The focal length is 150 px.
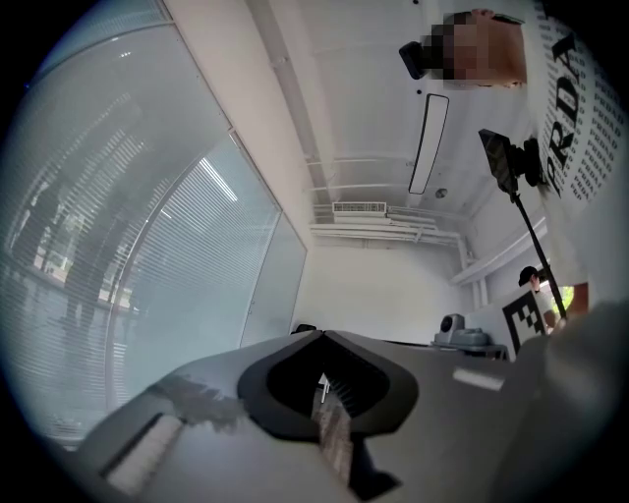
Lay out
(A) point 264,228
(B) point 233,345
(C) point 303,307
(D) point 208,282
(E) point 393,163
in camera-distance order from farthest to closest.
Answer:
(C) point 303,307
(E) point 393,163
(A) point 264,228
(B) point 233,345
(D) point 208,282

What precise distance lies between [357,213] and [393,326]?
2.074 metres

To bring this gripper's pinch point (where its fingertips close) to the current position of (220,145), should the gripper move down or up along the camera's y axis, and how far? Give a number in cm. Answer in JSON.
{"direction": "up", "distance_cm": 89.2}

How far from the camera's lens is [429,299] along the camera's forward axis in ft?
7.601

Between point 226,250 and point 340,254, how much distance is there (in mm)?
2193

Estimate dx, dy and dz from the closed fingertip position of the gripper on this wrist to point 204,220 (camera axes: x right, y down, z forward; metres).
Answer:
(-0.810, -0.285, 0.790)

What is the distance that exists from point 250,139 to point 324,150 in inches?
51.30

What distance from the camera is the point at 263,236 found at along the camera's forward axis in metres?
1.610

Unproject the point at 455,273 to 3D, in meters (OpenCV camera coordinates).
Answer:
(2.867, 0.430, 2.408)

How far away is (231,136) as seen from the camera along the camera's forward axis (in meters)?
0.954

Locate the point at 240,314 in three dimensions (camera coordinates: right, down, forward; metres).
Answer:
(-0.755, 0.609, 1.299)

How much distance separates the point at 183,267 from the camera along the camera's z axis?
2.522 ft

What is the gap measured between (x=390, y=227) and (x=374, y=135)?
4.990 ft

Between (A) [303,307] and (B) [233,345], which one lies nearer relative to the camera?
(B) [233,345]

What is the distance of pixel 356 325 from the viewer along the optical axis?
2.338 metres

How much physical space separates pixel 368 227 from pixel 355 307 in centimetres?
144.2

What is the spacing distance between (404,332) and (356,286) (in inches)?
46.86

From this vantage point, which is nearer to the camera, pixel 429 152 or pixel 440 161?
pixel 429 152

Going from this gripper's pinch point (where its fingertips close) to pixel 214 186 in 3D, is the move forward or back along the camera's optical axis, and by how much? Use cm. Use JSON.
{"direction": "forward", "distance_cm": 82.2}

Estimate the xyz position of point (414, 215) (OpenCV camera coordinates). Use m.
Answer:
(1.852, -0.715, 2.502)

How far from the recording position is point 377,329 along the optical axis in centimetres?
226.0

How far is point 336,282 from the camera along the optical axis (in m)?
2.706

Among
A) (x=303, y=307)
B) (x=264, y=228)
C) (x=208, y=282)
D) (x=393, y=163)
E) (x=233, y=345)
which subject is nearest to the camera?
(x=208, y=282)

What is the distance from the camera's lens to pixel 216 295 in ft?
3.401

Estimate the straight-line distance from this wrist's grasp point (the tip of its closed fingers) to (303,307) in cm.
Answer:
264.8

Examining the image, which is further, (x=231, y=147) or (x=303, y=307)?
(x=303, y=307)

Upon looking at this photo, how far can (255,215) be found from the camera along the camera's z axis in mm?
1432
